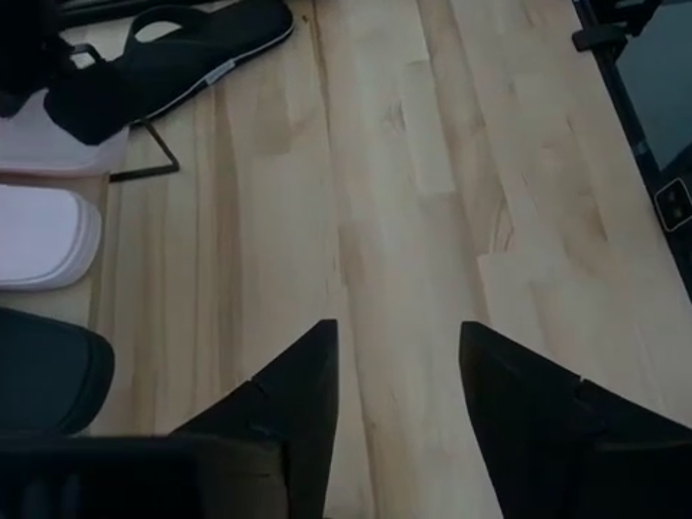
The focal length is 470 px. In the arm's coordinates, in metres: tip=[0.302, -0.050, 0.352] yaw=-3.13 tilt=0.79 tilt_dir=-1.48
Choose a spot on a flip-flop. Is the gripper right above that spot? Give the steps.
Flip-flop: at (2, 237)
Going straight down, the gripper lands at: (403, 449)
Gap right in the picture ≈ -0.322 m
Gap up in the picture ≈ 0.154 m
Picture right, in the arm's axes = (cos(yaw), sin(yaw)) = (cos(-3.13), sin(-3.13)) = (-1.000, -0.012)
Picture up, in the arm's axes = (-sin(yaw), cos(yaw)) = (0.012, -1.000)
Move = gap right * picture right + gap up * picture up = -0.322 * (-1.000, -0.012) + 0.154 * (0.012, -1.000) = (0.324, -0.150) m
Target = tip + move = (0.302, -0.050) + (0.324, -0.150) = (0.626, -0.200) m
Distance to move = sqrt(0.324^2 + (-0.150)^2) = 0.357 m
Lined up (within 0.02 m)? 0.357 >= 0.02, so no
